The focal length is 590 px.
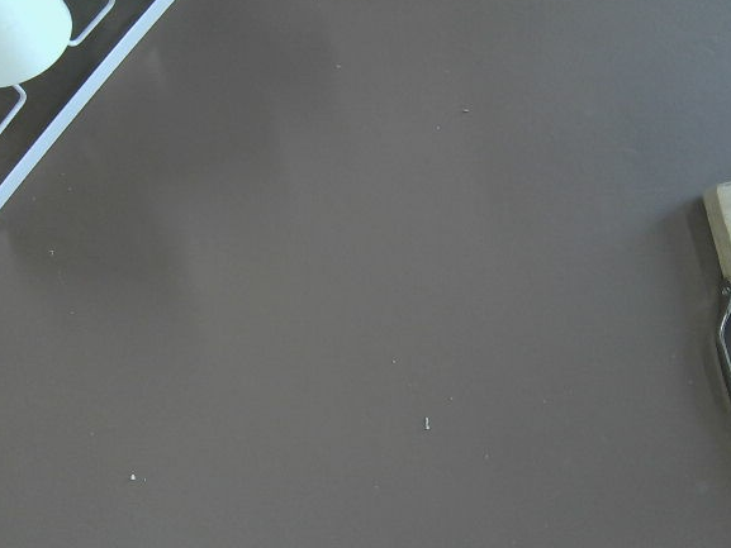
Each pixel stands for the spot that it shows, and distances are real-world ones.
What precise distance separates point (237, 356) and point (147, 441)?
0.251 ft

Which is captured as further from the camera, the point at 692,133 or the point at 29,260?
the point at 692,133

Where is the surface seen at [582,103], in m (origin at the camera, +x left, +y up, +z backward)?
(-0.145, 0.115, -0.402)

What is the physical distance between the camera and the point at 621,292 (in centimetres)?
38.8

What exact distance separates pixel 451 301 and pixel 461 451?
9.5cm

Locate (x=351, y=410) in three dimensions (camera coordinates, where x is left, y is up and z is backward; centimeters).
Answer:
(0.9, -8.7, -37.2)

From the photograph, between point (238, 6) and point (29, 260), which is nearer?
point (29, 260)

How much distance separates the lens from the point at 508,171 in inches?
15.52

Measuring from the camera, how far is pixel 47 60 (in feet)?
0.99

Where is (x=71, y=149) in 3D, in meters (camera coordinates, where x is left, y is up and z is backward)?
(0.193, 0.081, -0.384)

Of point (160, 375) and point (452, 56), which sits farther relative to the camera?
point (452, 56)

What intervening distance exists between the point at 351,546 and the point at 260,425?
3.68 inches

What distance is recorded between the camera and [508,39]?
0.41 m

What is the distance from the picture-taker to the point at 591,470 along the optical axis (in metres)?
0.37

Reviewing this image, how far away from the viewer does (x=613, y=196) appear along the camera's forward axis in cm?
39.5

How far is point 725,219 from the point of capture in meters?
0.38

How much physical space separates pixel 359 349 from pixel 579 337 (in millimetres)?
143

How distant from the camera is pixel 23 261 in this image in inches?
14.73

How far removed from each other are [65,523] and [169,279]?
0.538 ft

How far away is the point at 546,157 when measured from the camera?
397 millimetres

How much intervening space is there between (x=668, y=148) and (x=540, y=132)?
8.7 cm
